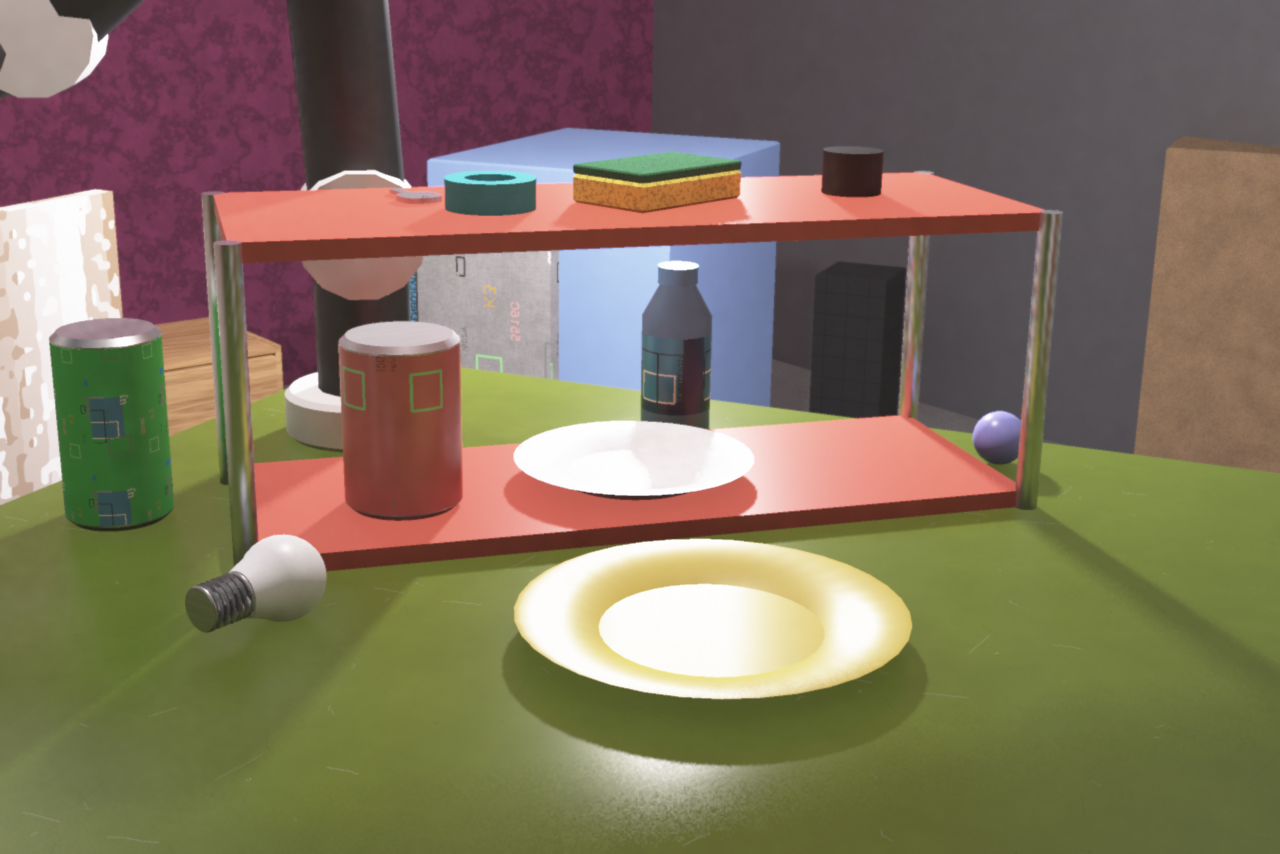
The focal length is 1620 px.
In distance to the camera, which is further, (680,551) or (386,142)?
(386,142)

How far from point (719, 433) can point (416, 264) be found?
0.797 feet

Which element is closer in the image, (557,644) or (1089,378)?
(557,644)

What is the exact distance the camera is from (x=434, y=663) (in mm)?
830

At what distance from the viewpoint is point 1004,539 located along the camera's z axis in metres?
1.014

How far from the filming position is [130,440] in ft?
3.247

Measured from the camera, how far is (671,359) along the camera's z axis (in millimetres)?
1200

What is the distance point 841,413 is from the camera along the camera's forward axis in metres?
4.368

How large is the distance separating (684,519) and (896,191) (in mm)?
273

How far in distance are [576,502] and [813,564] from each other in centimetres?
17.5

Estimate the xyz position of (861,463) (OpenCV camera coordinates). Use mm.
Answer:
(153, 25, 1119)

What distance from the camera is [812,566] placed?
93.2 centimetres

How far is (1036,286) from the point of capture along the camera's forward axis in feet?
3.367

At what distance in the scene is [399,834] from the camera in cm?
67.2

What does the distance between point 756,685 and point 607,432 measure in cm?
38.5

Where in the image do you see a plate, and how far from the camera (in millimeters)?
[712,619], 878 millimeters

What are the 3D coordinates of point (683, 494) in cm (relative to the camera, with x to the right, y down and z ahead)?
(2.8, 4.4, 105.2)

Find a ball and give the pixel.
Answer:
[997, 438]

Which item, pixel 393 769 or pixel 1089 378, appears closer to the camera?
pixel 393 769
